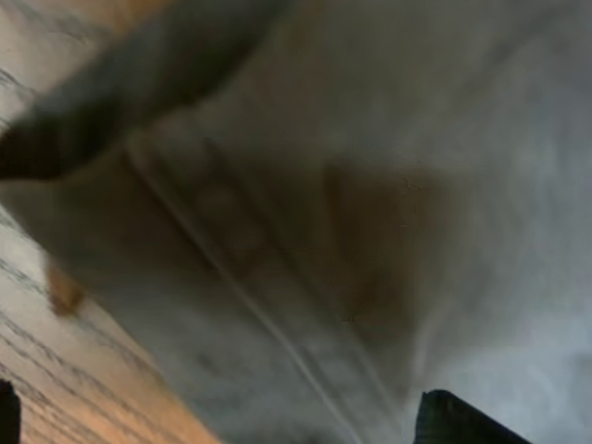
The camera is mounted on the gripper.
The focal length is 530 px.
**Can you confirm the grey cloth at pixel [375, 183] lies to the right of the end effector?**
yes

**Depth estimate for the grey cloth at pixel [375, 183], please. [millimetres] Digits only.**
91

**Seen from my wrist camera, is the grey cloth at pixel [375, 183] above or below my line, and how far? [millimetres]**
up 38

